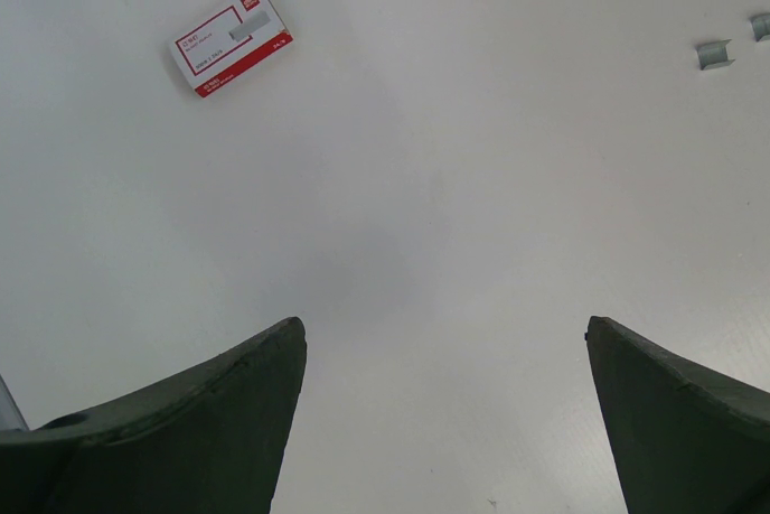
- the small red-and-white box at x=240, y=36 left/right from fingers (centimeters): 13 to the left
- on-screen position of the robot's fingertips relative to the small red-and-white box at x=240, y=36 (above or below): below
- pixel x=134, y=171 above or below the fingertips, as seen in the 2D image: above
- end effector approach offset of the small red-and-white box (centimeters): 22
